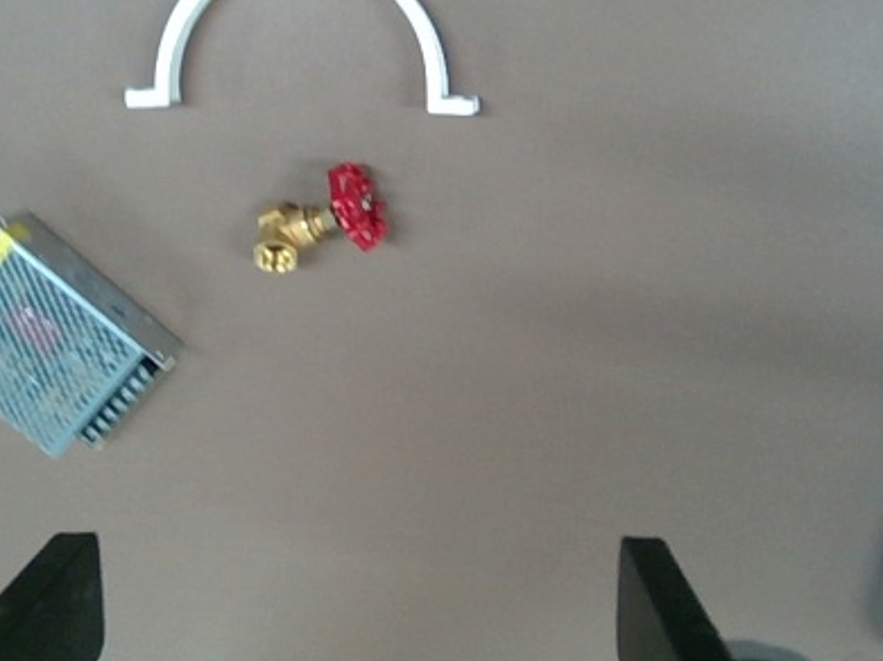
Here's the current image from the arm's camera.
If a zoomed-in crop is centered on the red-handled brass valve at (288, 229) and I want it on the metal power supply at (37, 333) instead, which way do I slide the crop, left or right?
left

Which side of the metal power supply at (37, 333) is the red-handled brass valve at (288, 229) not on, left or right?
left

